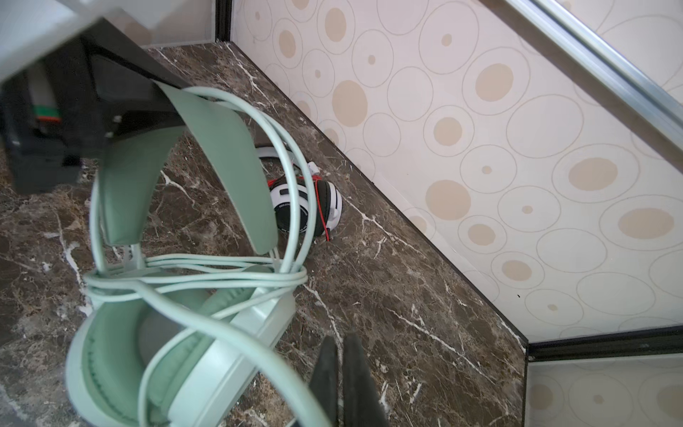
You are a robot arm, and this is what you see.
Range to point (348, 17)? Approx. 51.4 cm
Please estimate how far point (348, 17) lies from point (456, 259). Approx. 60.7 cm
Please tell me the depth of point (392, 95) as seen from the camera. Approx. 54.1 cm
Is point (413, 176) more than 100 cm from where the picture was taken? No
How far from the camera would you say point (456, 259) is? Approx. 64.5 cm
